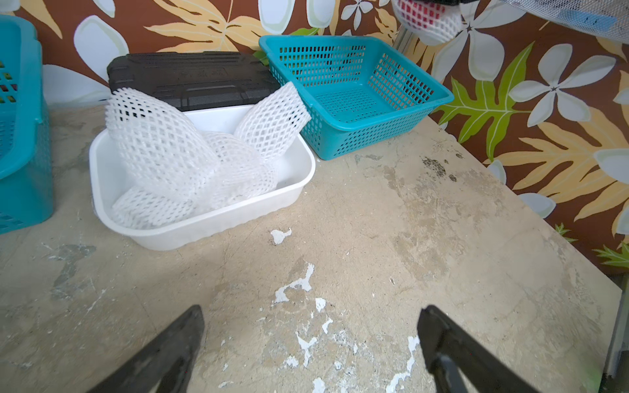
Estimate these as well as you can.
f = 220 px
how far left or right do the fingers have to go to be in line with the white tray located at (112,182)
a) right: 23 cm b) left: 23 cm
b

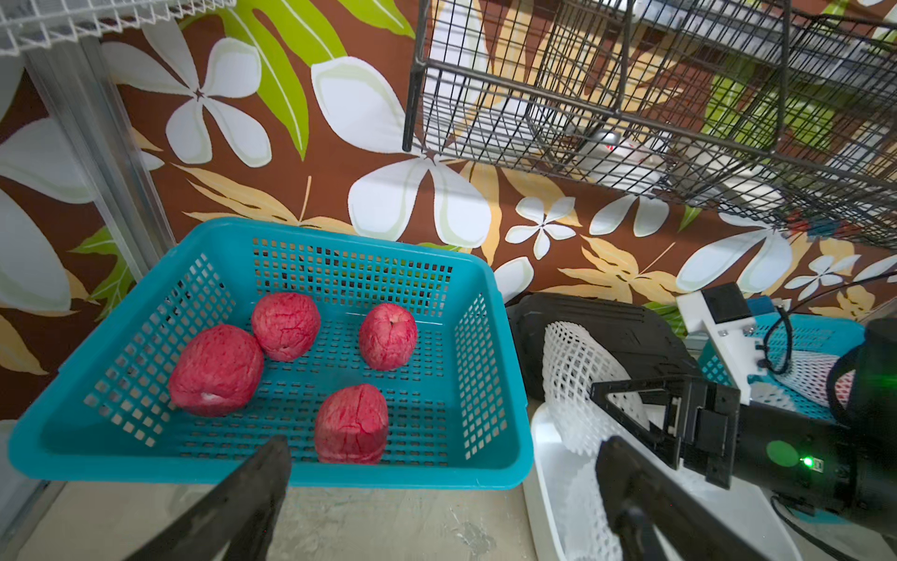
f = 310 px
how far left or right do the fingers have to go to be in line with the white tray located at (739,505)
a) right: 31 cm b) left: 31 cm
a

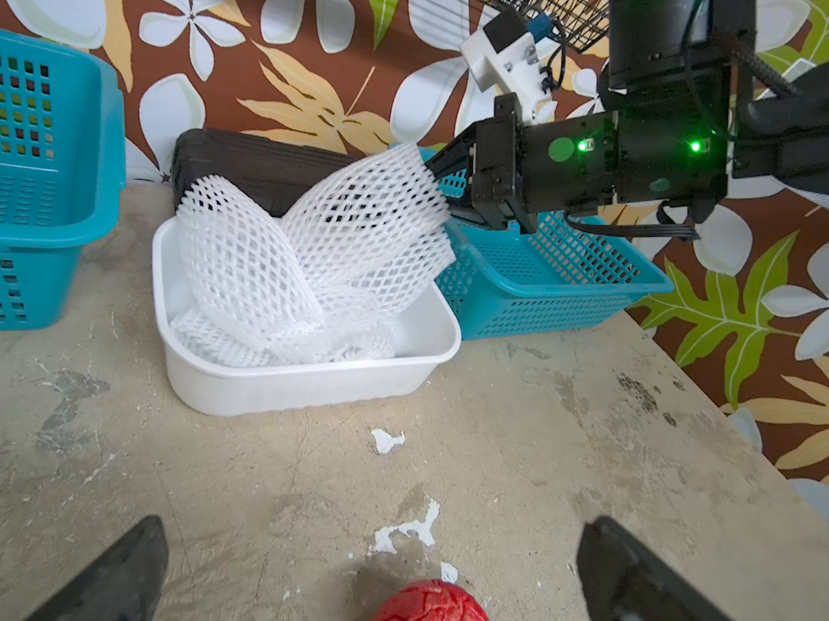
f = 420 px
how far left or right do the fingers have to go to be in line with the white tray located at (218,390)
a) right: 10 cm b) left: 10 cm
b

